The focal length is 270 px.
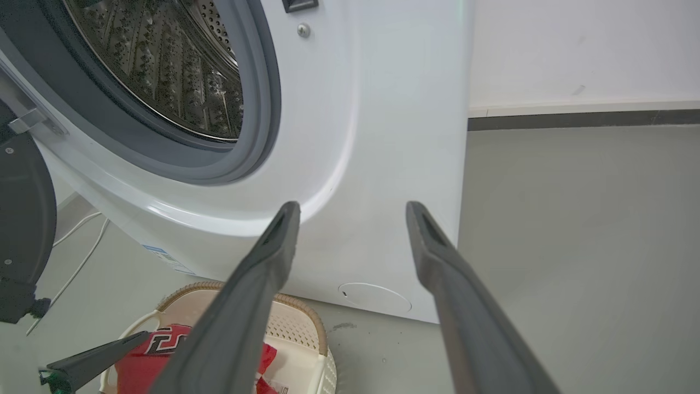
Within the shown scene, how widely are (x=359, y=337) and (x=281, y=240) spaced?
0.45 metres

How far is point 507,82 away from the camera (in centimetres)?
68.7

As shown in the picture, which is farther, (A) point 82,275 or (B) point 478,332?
(A) point 82,275

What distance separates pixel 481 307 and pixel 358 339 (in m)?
0.46

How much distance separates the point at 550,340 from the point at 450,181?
0.37 m

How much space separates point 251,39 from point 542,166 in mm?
709

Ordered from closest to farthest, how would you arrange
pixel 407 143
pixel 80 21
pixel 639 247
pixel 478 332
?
pixel 478 332 → pixel 407 143 → pixel 80 21 → pixel 639 247

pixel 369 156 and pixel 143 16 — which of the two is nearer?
pixel 369 156

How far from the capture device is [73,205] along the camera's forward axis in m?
1.08

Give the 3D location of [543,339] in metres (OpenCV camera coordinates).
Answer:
(0.300, 0.222, 0.400)

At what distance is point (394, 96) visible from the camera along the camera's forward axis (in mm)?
175

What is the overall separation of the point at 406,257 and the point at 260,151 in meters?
0.20

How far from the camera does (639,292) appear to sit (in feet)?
1.33

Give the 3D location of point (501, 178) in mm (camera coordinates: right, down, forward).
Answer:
(373, -39, 651)

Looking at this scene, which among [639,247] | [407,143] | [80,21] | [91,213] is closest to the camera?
[407,143]

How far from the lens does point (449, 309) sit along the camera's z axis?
73mm

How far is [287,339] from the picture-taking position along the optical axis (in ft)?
1.53

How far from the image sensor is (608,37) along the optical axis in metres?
0.55

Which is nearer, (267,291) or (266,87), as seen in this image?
(267,291)

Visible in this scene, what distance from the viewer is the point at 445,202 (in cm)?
23.1

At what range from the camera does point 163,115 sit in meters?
0.41

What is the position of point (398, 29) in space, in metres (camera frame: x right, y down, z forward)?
(0.028, -0.090, 0.146)

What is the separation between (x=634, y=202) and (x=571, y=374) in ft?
1.27
